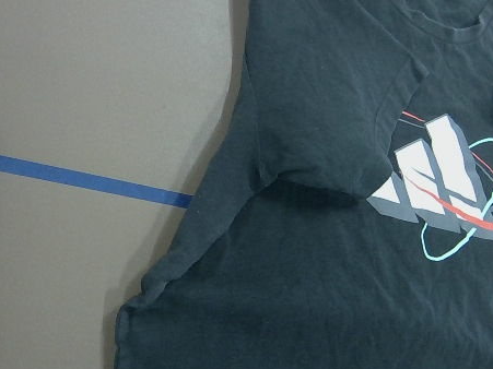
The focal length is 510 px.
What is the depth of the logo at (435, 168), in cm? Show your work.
Real size: about 12.3 cm
Edges: (422, 119), (459, 250)
Apparent size = sqrt((459 - 422)^2 + (250 - 119)^2) = 136 px
Distance from the camera = focal length * real size / apparent size = 510 * 12.3 / 136 = 46.1 cm
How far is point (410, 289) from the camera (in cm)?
41.6
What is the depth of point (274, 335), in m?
0.356
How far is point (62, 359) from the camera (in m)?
0.300
